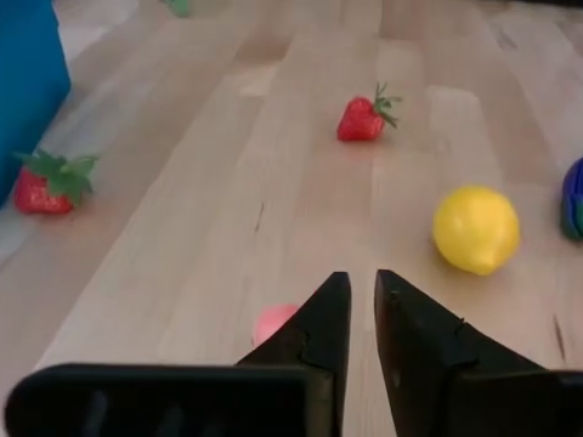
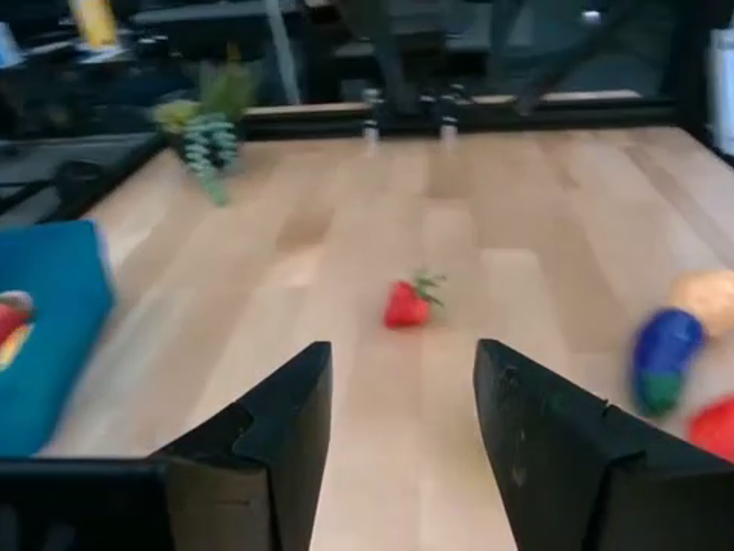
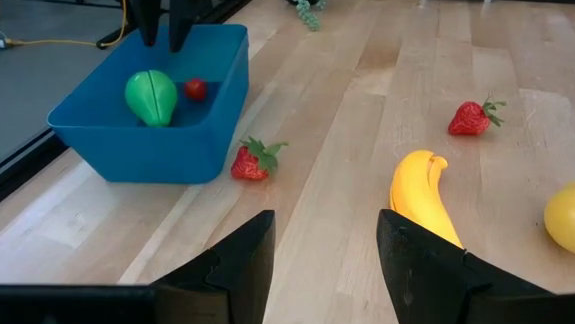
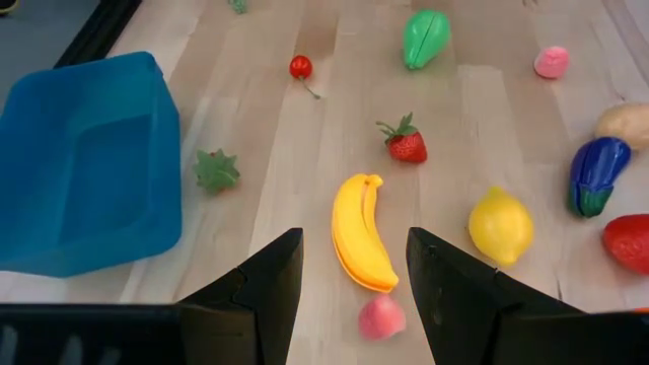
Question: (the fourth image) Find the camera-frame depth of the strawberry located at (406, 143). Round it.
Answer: 0.29 meters

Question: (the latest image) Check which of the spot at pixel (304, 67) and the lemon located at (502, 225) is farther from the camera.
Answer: The spot at pixel (304, 67)

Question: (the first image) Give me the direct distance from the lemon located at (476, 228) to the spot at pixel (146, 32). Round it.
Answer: 0.39 meters

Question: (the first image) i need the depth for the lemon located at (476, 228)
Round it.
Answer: 0.19 meters

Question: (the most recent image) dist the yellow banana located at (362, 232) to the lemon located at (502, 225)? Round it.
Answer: 0.10 meters

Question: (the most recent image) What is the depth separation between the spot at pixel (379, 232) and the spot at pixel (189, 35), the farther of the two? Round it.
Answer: 0.16 meters

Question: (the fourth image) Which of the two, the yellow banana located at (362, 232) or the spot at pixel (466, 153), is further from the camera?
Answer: The spot at pixel (466, 153)

